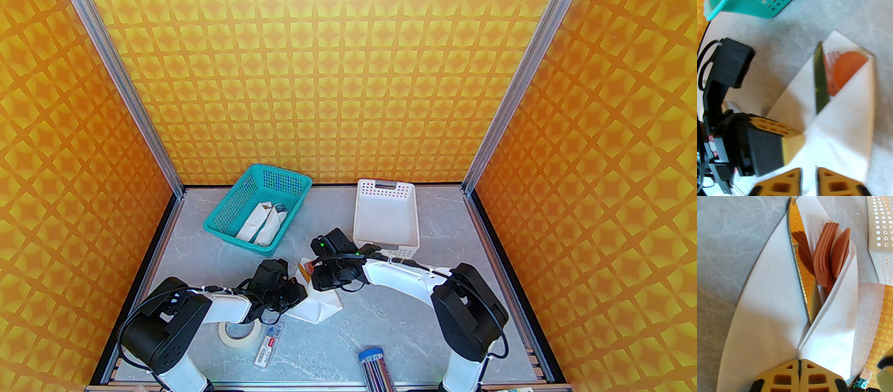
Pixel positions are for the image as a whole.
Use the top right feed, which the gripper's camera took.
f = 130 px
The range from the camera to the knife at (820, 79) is 0.15 meters.
